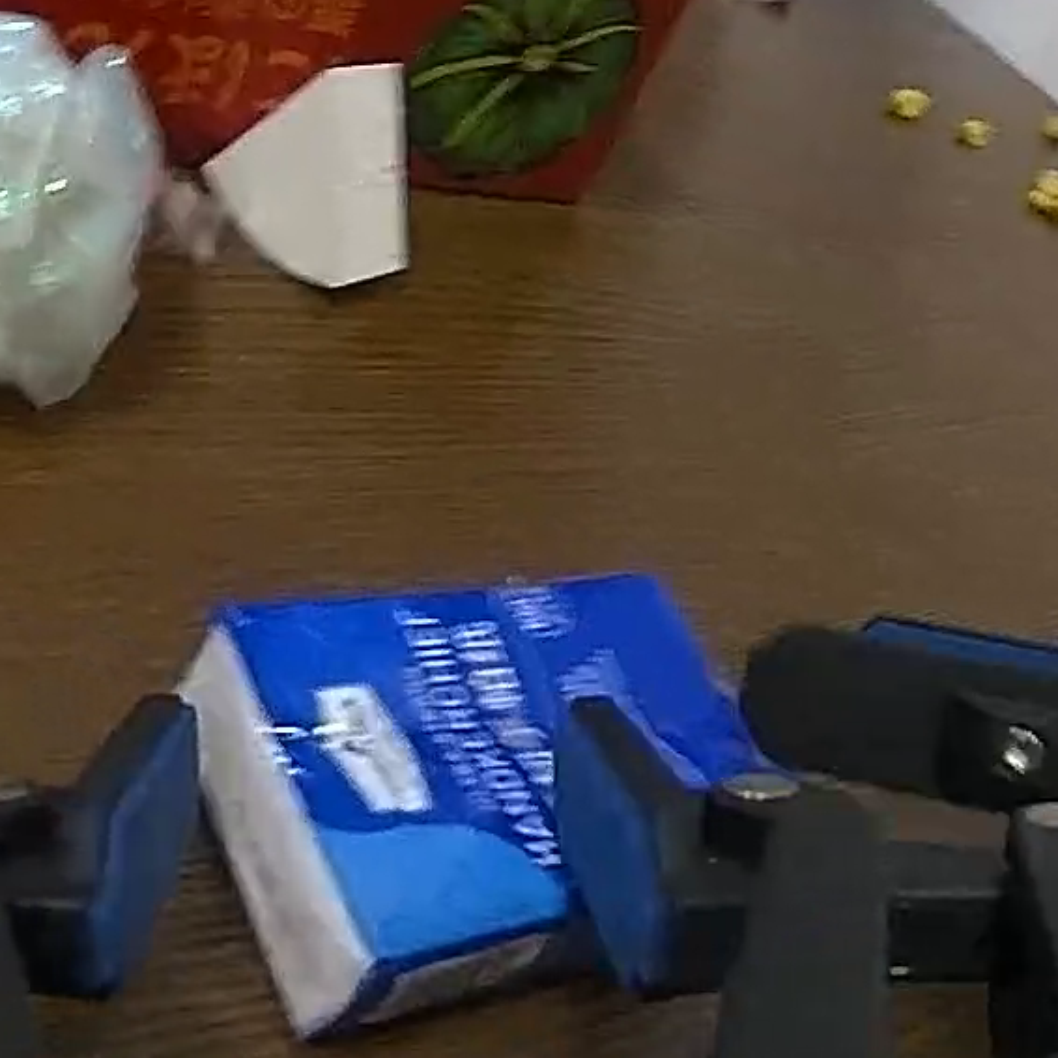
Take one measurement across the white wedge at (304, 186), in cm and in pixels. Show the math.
Real span ≈ 4.1 cm
Endpoints: (300, 86), (309, 285)
Span in the image = √((309 − 300)² + (285 − 86)²) = 199 px
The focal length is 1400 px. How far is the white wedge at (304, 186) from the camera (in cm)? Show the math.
Depth = focal length × real span ÷ span in the image = 1400 × 4.1 ÷ 199 = 28.8 cm
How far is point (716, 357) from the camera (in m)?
0.33
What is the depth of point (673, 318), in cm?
33.2
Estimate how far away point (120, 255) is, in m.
0.22
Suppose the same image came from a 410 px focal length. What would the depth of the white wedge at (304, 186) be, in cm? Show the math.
Depth = focal length × real span ÷ span in the image = 410 × 4.1 ÷ 199 = 8.4 cm
